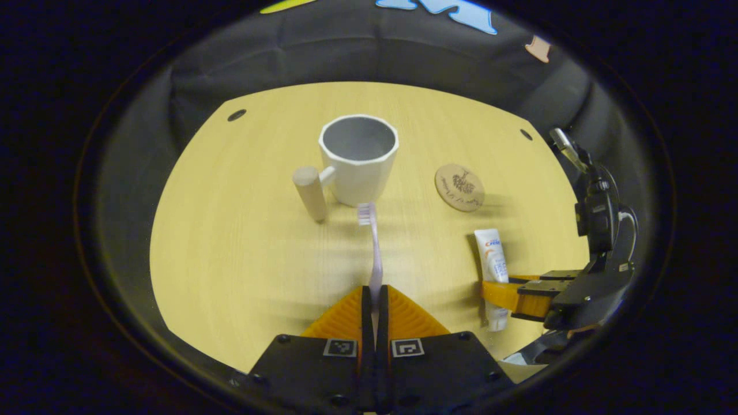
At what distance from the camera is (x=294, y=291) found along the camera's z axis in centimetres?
19.1

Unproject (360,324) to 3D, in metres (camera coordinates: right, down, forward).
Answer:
(-0.005, 0.073, 0.083)

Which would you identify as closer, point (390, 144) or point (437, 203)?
point (390, 144)

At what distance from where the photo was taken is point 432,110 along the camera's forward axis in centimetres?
38.2

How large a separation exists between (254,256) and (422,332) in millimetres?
225

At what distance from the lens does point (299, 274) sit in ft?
0.663

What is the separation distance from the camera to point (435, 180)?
10.81 inches

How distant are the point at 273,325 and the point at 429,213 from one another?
0.921 feet

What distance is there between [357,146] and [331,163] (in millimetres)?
74

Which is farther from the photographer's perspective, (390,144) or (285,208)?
(285,208)

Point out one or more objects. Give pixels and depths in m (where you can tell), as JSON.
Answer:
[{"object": "white faceted cup", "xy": [358, 158]}, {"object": "pale toothbrush", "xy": [377, 270], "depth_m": 0.150}]

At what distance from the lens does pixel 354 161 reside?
0.511ft

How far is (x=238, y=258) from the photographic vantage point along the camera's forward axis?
20.0cm

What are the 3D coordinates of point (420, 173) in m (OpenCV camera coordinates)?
(0.083, -0.065, 0.281)

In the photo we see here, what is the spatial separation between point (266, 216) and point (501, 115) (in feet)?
2.522

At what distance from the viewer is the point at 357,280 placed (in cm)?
20.5

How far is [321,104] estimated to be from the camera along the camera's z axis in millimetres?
366

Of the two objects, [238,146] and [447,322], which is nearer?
[447,322]
